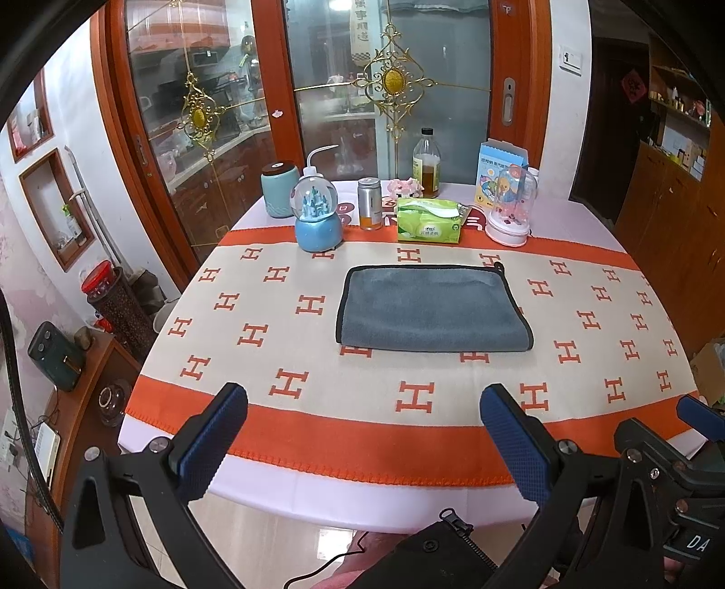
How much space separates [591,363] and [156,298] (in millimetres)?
1904

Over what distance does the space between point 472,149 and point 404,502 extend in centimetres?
94.7

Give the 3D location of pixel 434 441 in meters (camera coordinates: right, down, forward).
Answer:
(0.090, 0.165, 0.304)

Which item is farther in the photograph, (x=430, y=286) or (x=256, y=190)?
(x=256, y=190)

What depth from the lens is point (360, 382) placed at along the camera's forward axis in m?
0.370

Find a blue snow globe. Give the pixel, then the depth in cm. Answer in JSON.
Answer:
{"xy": [316, 217], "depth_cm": 53.3}

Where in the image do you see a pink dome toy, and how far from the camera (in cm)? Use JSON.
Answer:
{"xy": [510, 214], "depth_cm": 52.9}

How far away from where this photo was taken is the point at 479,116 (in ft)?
2.180

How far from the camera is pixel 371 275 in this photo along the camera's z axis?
1.636 feet

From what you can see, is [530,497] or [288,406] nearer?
[530,497]

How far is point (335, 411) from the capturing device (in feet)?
1.126

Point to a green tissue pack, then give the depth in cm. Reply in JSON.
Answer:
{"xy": [428, 224], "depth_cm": 54.0}

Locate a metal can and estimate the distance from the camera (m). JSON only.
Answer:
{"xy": [369, 205], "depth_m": 0.585}

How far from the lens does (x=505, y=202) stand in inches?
20.07

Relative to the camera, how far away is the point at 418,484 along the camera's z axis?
269mm

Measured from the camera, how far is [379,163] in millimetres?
854

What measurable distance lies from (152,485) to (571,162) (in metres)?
1.134

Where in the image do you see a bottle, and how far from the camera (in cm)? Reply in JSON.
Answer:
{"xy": [426, 162], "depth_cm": 65.2}

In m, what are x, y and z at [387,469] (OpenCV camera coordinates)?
(0.031, 0.190, 0.286)

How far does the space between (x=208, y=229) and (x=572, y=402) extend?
1.412 metres

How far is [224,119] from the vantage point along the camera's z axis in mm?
743

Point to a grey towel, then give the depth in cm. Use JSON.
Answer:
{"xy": [430, 308], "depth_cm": 43.7}

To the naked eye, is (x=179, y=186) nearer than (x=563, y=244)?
No
